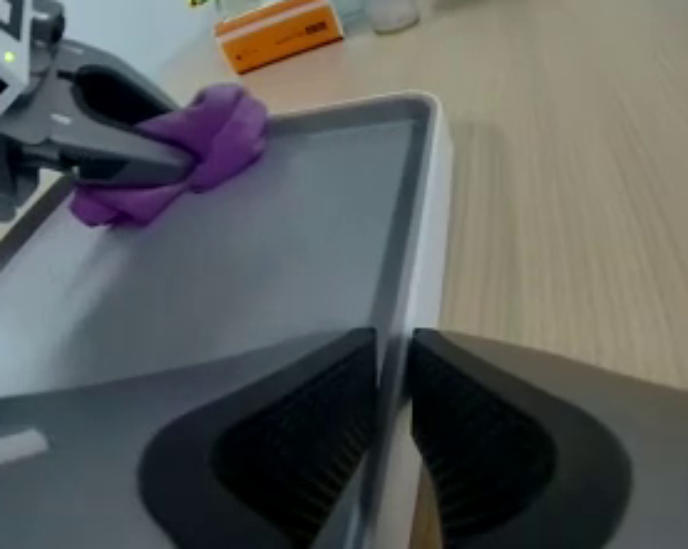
<question>Say the depth of the surface at x=160, y=289. Report lengths in cm.</question>
<answer>18.8 cm</answer>
<question>Which of the surface at x=142, y=217 or the surface at x=329, y=197 is the shorter distance from the camera?</question>
<answer>the surface at x=329, y=197</answer>
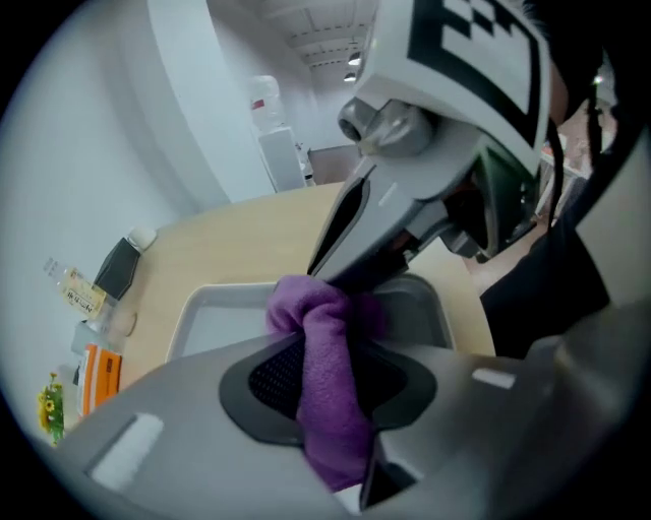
<question>Say the depth of the surface at x=201, y=267. Report lengths in cm.</question>
<answer>22.8 cm</answer>
<question>Which of the surface at x=333, y=167 or the surface at x=449, y=303 is the shorter distance from the camera?</question>
<answer>the surface at x=449, y=303</answer>
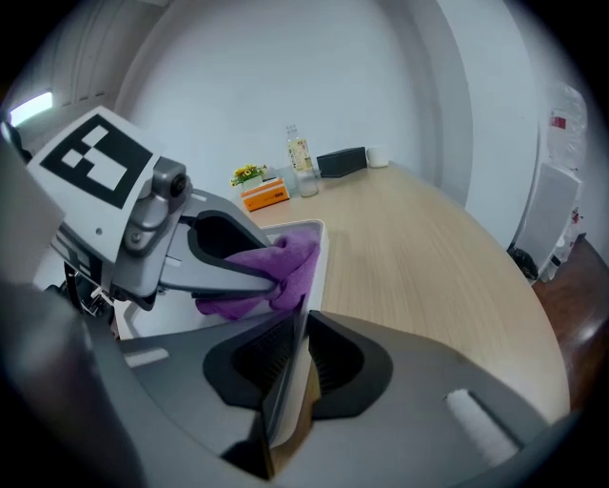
<question>Say the depth of the surface at x=219, y=150. Report lengths in cm.</question>
<answer>80.9 cm</answer>
<question>Which of the surface at x=368, y=304 or the surface at x=373, y=253 is the shorter distance from the camera?</question>
<answer>the surface at x=368, y=304</answer>
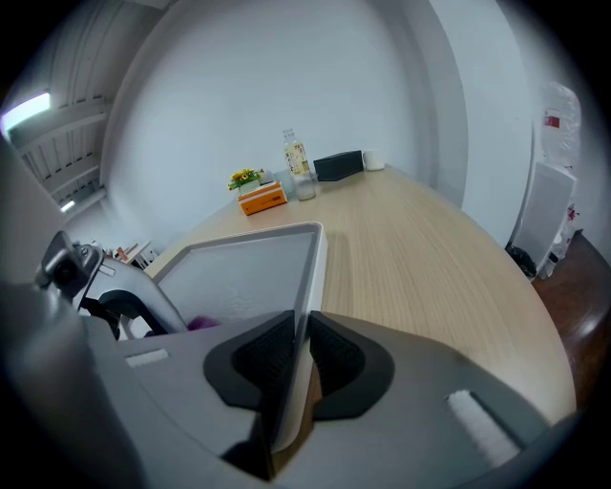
<question>Say the depth of the surface at x=387, y=197. Report lengths in cm.</question>
<answer>31.9 cm</answer>
<question>Which of the surface at x=293, y=368 or the surface at x=172, y=266 is the shorter distance from the camera?</question>
<answer>the surface at x=293, y=368</answer>
